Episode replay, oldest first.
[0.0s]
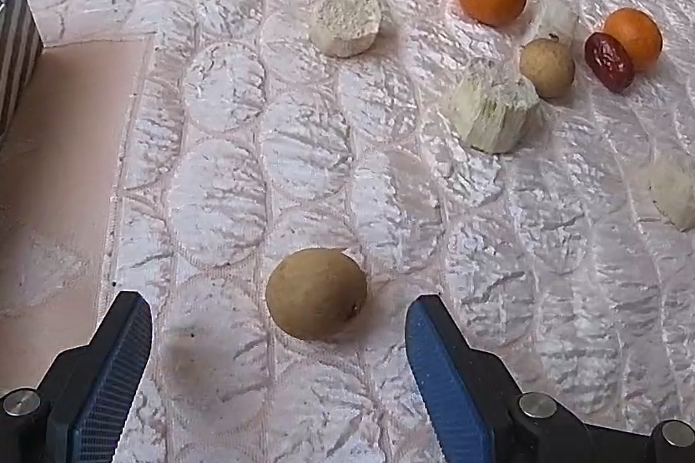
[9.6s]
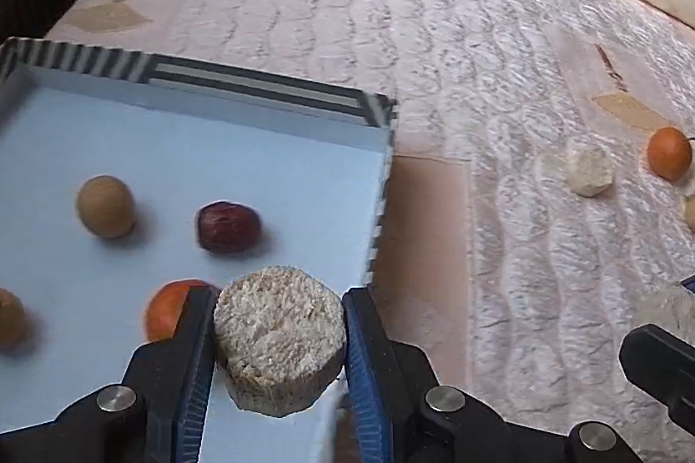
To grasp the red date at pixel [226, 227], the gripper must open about 1 inch.
